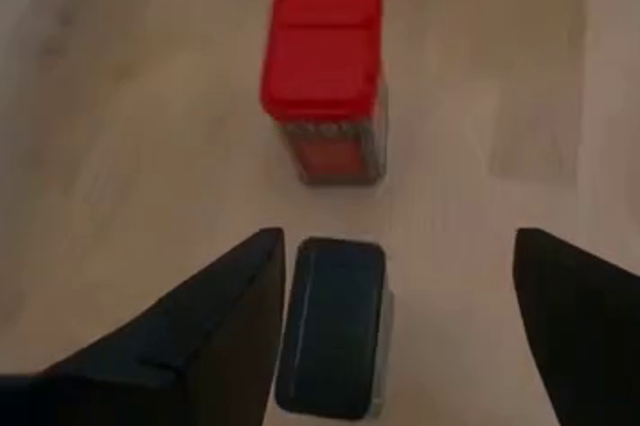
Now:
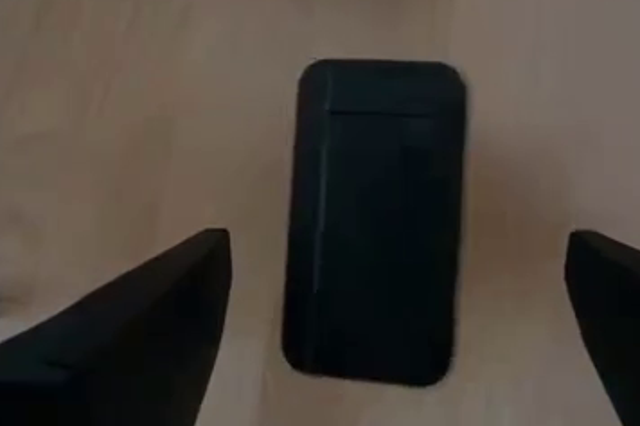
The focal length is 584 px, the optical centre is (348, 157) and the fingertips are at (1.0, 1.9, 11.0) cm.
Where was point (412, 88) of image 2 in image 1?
[359, 255]
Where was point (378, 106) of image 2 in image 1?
[340, 261]
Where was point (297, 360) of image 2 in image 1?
[283, 400]
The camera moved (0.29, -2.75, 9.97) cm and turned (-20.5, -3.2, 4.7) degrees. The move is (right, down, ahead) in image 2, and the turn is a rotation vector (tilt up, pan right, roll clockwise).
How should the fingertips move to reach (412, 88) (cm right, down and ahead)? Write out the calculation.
In image 1: (359, 255)
Lens distortion: small
Corrected for the turn = (359, 255) rotated by (20.5, 3.2, -4.7) degrees = (392, 41)
Parallax in y = 41 - 88 = -47 px
Pixels from centre = 41 - 157 = -116 px
Depth = (focal length × move down - pixels from centre × move ahead) / parallax = (584 × (-2.75) - (-116) × 9.97) / (-47) = (-1606 - (-1156.52)) / (-47) = -449.48 / (-47) = 9.6 cm
Right of the camera = (x - centre x) × depth / focal length = (412 - 348) × 9.6 / 584 = 1.1 cm
Down from the camera = (y - centre y) × depth / focal length = (88 - 157) × 9.6 / 584 = -1.1 cm
Offset = (right, down, depth) - fingertips = (1.1, -1.1, 9.6) - (1.0, 1.9, 11.0) = (0.1, -3.0, -1.4) cm
Is that point where the fingertips would close? no
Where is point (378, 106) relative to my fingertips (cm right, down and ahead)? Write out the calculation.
In image 1: (340, 261)
Lens distortion: small
Corrected for the turn = (340, 261) rotated by (20.5, 3.2, -4.7) degrees = (373, 49)
Parallax in y = 49 - 106 = -57 px
Pixels from centre = 49 - 157 = -108 px
Depth = (focal length × move down - pixels from centre × move ahead) / parallax = (584 × (-2.75) - (-108) × 9.97) / (-57) = (-1606 - (-1076.76)) / (-57) = -529.24 / (-57) = 9.3 cm
Right of the camera = (x - centre x) × depth / focal length = (378 - 348) × 9.3 / 584 = 0.5 cm
Down from the camera = (y - centre y) × depth / focal length = (106 - 157) × 9.3 / 584 = -0.8 cm
Offset = (right, down, depth) - fingertips = (0.5, -0.8, 9.3) - (1.0, 1.9, 11.0) = (-0.5, -2.7, -1.7) cm
Is that point where the fingertips would close? no
